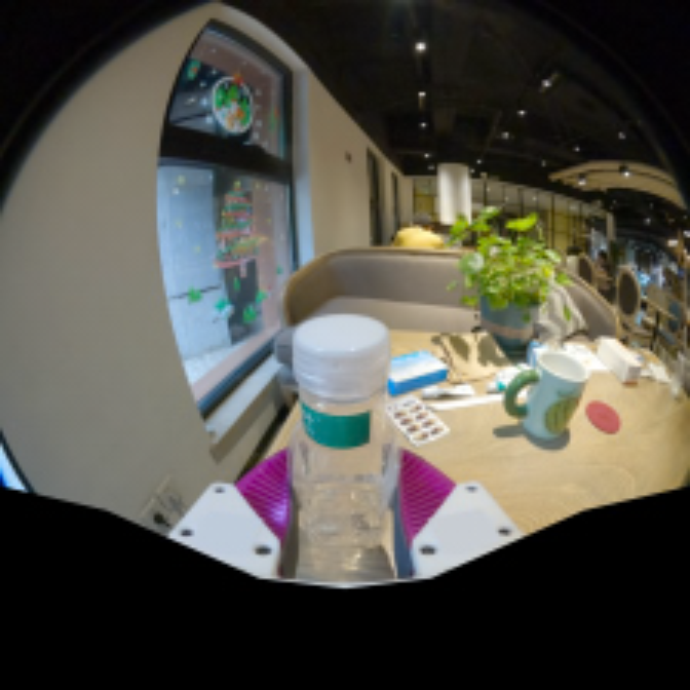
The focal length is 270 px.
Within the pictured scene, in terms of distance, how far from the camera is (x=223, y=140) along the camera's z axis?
2.658 ft

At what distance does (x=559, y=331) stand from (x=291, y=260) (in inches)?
66.26

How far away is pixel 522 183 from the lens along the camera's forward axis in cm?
419.9

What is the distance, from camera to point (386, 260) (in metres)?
1.41

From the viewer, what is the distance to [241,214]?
1.14 m

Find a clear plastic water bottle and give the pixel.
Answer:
(343, 463)

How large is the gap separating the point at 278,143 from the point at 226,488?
72.75 inches

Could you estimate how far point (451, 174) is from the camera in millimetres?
4225

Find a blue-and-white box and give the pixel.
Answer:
[420,377]

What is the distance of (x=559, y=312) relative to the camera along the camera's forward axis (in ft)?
3.43

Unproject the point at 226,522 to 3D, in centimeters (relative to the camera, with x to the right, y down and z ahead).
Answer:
(-4.2, 6.3, 7.2)

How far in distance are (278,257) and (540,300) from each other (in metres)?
1.49

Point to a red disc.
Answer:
(605, 417)

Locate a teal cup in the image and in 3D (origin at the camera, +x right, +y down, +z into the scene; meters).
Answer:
(549, 401), at (0.248, 0.070, 0.250)

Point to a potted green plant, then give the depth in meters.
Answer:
(503, 272), 0.426 meters

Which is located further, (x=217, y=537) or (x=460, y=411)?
(x=460, y=411)

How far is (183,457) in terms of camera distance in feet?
2.17

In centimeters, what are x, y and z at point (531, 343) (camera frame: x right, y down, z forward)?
(37.8, -0.2, 45.2)

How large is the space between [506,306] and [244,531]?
0.53 m

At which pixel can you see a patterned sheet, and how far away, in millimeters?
(420,423), 333 millimeters

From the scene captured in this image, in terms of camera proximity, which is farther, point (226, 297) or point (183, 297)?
point (226, 297)

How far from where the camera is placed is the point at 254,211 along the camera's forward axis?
123.4 centimetres

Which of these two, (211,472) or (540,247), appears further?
(211,472)
